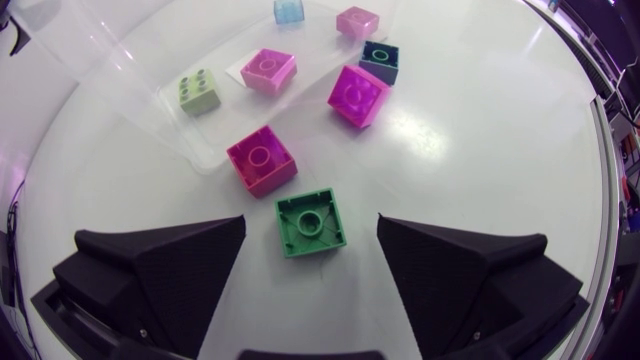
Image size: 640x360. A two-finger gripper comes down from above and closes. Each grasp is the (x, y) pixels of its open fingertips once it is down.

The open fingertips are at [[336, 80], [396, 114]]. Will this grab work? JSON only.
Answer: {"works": true}

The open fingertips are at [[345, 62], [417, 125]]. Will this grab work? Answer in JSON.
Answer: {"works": false, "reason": "slips"}

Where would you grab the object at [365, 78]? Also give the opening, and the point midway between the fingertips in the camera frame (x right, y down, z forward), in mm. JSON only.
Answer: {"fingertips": [[320, 81], [399, 130]], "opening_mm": 71, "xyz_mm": [34, -43, 159]}

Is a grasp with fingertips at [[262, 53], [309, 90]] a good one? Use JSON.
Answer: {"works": true}

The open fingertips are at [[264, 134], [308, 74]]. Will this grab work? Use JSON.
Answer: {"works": false, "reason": "slips"}

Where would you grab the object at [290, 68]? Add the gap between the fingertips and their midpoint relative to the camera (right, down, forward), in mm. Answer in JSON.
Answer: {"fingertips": [[231, 105], [305, 54]], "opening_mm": 81, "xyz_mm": [-34, -73, 181]}

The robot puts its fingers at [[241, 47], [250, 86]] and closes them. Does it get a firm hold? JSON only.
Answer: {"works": false, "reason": "misses"}

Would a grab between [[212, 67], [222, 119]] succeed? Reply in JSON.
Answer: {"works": true}

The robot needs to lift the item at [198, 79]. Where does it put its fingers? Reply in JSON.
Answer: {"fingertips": [[176, 108], [229, 83]]}

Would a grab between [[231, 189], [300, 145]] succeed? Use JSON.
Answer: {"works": true}

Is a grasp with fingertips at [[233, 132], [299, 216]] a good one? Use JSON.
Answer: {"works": true}

